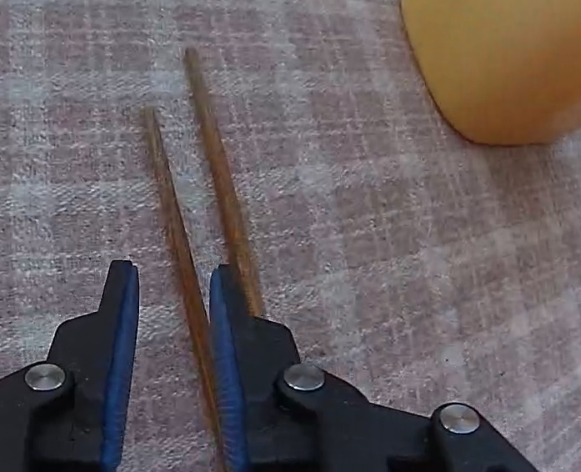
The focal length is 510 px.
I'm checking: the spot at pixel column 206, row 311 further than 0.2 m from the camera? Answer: Nope.
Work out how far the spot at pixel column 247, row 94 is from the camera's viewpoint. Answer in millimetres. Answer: Depth: 179 mm.
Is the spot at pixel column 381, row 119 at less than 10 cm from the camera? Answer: Nope.
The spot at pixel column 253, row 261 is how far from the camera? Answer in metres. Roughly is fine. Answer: Approximately 0.16 m.
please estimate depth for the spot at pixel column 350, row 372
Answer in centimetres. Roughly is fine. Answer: Looks like 17 cm.
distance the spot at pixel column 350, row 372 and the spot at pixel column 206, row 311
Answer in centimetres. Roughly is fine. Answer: 5 cm or so.
